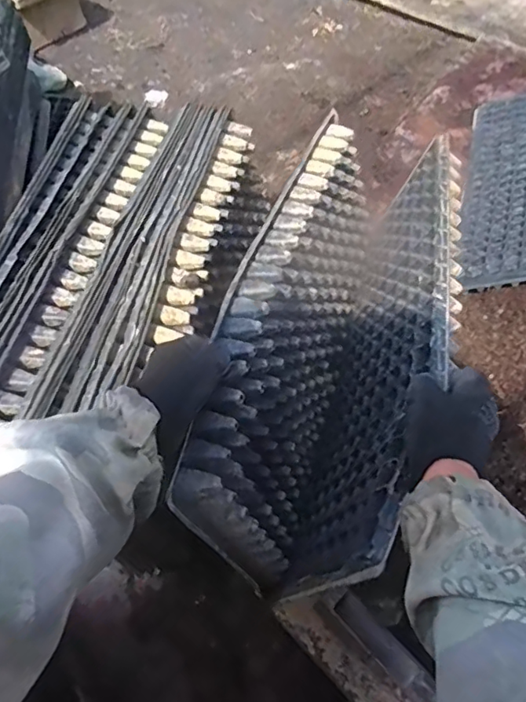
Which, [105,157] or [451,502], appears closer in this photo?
[451,502]

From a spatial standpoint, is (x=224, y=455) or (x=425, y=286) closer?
(x=224, y=455)

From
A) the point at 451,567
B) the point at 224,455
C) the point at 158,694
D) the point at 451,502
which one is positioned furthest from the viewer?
the point at 158,694

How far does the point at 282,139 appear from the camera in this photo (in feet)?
3.788

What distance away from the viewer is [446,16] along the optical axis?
139.3 cm

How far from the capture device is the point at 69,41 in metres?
1.350

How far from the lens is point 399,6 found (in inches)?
56.34

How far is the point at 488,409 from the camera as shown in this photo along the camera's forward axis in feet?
1.315

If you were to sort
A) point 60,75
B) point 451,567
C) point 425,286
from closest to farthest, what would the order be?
point 451,567, point 425,286, point 60,75

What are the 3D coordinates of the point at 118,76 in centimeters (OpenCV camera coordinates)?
(-34.6, -65.9, 127.0)

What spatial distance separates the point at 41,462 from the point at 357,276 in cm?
51.2

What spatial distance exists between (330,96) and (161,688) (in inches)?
47.41

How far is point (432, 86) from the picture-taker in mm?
1235

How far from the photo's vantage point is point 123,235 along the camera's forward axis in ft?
1.859

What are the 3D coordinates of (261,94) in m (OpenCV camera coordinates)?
(-0.003, -0.596, 1.229)

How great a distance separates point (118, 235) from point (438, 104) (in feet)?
3.100

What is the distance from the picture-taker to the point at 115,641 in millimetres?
610

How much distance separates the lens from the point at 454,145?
1113 millimetres

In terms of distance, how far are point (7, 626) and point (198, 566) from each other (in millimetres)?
387

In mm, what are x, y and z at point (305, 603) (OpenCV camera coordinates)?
(49, 296, 619)

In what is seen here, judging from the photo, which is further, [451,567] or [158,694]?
[158,694]

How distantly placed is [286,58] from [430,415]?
47.11 inches

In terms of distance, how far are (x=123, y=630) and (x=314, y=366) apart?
38.2 centimetres
